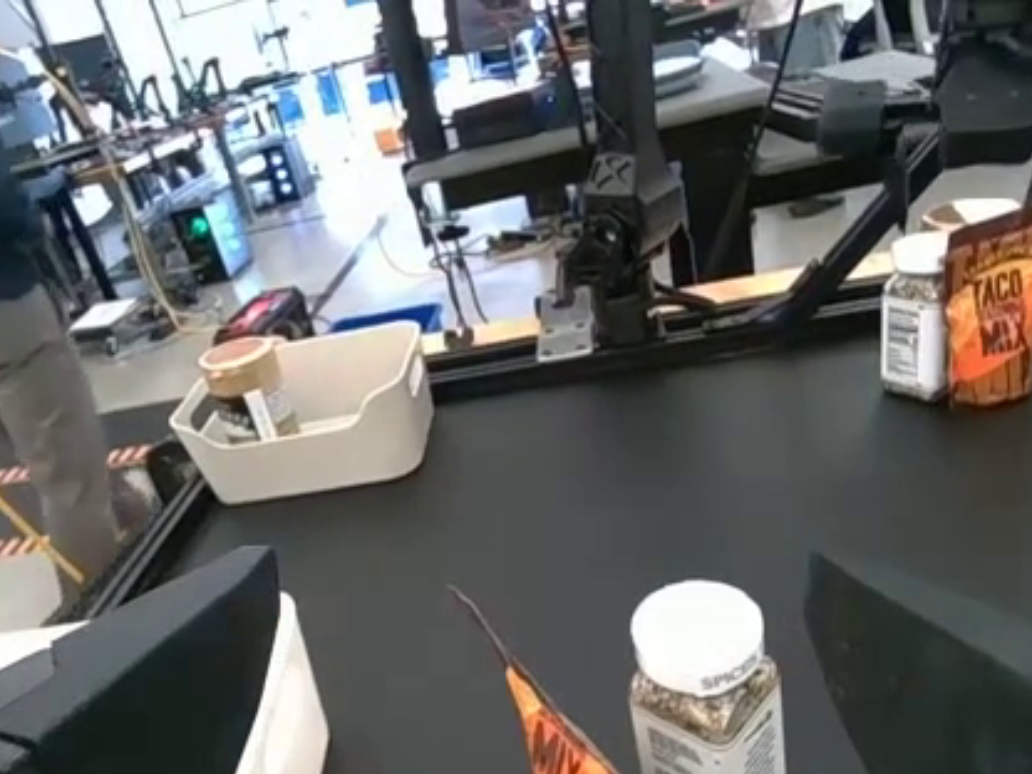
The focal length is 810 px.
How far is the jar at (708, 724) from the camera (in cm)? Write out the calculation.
True size: about 5.3 cm
Edges: (633, 730), (781, 720)
Size in pixels = sqrt((781 - 633)^2 + (730 - 720)^2) = 148 px
Distance = focal length * true size / size in pixels = 810 * 5.3 / 148 = 29.0 cm
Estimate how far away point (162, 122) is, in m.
4.446
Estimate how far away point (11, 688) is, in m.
0.066
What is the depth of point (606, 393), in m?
0.683
